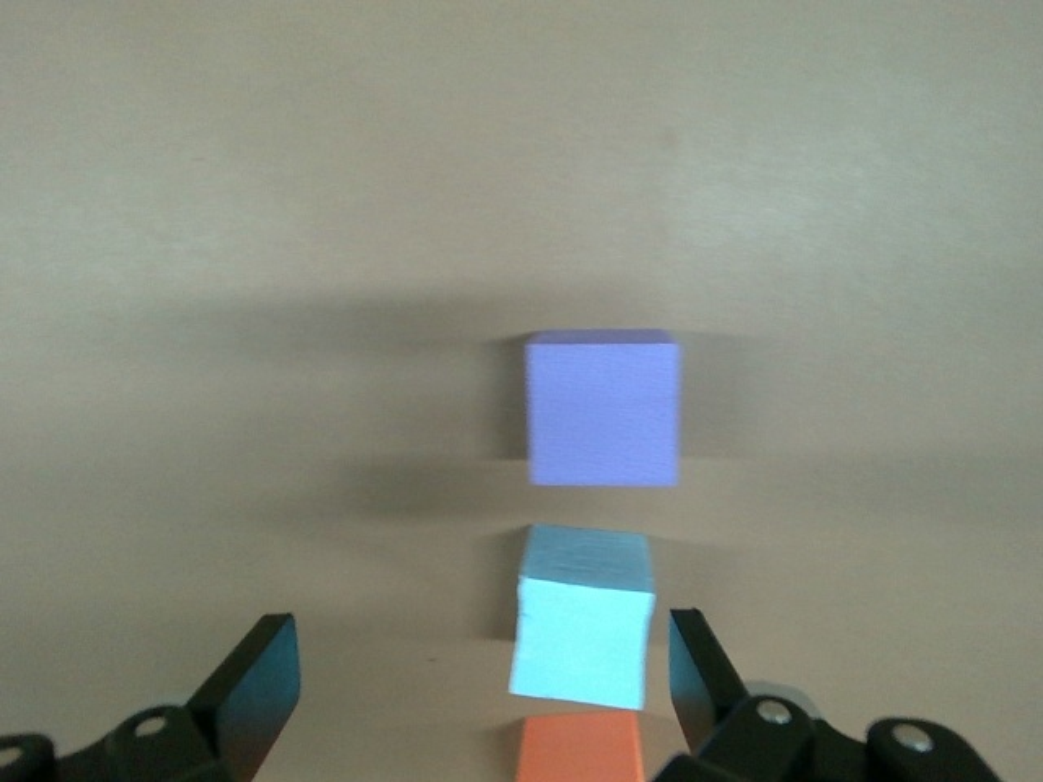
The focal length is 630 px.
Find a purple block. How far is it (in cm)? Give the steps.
Location: (603, 409)
Opposite edges: (527, 408), (678, 408)
Span in pixels = 678 − 527 = 151 px
True span ≈ 6.0 cm
Distance from the camera = focal length × true span ÷ span in pixels = 630 × 6.0 ÷ 151 = 25.0 cm
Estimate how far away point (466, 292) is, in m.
0.309
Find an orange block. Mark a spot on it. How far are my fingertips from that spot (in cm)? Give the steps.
Where the fingertips would meet: pixel (484, 623), depth ≈ 16.4 cm
Orange block: pixel (580, 750), depth ≈ 33.2 cm
Ahead = object depth − fingertip depth = 33.2 − 16.4 = 16.8 cm
Right of the fingertips ≈ 4.0 cm
Down from the fingertips ≈ 12.9 cm
Straight-line distance = √(ahead² + right² + down²) = √(16.8² + 4.0² + 12.9²) = 21.6 cm
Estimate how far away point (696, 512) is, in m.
0.322
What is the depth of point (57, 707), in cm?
38.9
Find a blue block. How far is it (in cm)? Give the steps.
Location: (584, 619)
Opposite edges: (575, 700), (592, 530)
Span in pixels = √((592 − 575)² + (700 − 530)²) = 171 px
True span ≈ 8.0 cm
Distance from the camera = focal length × true span ÷ span in pixels = 630 × 8.0 ÷ 171 = 29.5 cm
